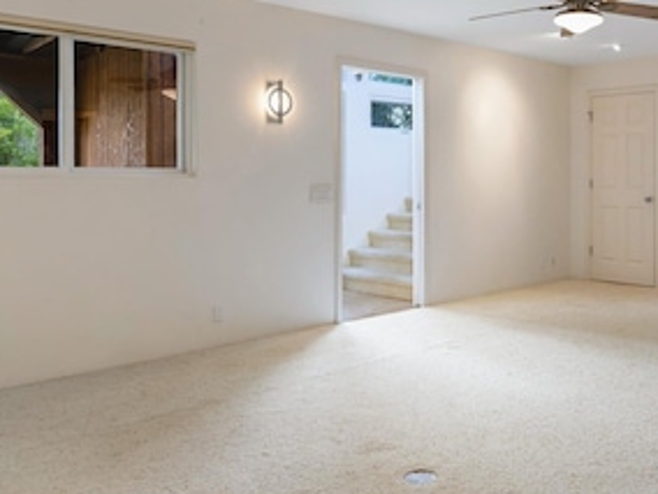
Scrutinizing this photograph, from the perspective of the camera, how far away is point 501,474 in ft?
9.79

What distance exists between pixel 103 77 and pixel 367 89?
429 centimetres

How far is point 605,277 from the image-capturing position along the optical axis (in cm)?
809

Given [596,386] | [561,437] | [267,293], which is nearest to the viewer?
[561,437]

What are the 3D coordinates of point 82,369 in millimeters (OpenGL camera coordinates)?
(-1515, -778, -5043)

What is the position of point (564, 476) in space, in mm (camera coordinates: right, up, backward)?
(967, -946, -2906)

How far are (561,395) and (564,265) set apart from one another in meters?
4.74

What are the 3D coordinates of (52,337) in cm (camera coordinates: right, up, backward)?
(-165, -56, -493)

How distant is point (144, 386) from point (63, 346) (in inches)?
26.4

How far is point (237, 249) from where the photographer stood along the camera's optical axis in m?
5.71

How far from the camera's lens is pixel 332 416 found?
389cm

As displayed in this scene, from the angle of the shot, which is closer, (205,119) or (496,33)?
(205,119)

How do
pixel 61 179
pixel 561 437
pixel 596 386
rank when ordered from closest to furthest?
pixel 561 437
pixel 596 386
pixel 61 179

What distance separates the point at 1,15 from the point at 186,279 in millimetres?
1971

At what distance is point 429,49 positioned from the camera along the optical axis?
6.84 meters

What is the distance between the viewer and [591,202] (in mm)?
8218

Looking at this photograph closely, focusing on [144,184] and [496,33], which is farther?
[496,33]

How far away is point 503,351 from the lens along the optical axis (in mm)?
5060

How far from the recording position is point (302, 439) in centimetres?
356

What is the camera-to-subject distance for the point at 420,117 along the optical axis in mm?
6858

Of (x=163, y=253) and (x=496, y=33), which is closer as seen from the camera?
(x=163, y=253)

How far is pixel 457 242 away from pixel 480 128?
3.93 ft

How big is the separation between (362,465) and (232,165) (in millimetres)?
3014
